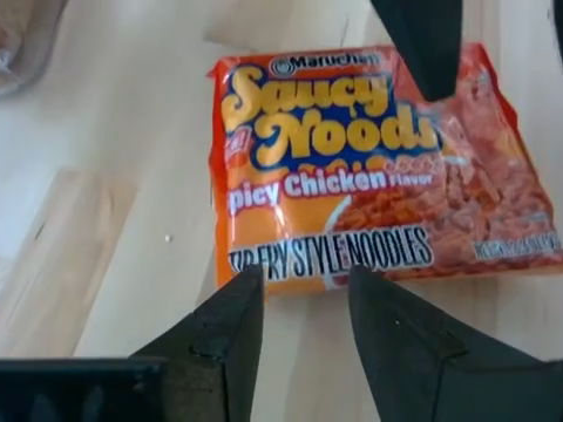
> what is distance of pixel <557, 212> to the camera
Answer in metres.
0.177
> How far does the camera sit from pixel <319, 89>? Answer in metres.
0.159
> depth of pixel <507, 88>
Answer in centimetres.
20.2
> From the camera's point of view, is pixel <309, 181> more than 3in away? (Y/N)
Y.
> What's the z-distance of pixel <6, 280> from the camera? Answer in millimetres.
166
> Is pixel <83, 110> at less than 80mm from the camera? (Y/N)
N.
